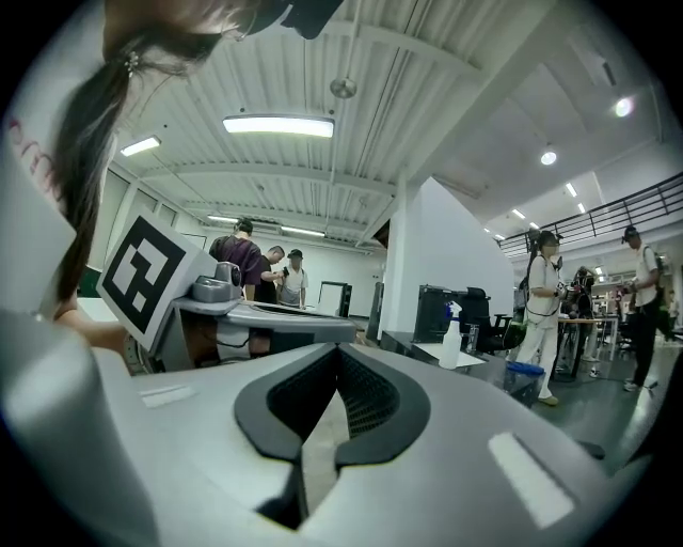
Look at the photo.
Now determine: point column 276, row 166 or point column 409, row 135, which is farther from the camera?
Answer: Point column 276, row 166
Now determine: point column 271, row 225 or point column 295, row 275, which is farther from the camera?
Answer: Point column 271, row 225
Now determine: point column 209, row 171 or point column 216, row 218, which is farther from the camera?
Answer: Point column 216, row 218
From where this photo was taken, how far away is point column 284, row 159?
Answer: 6.7 ft
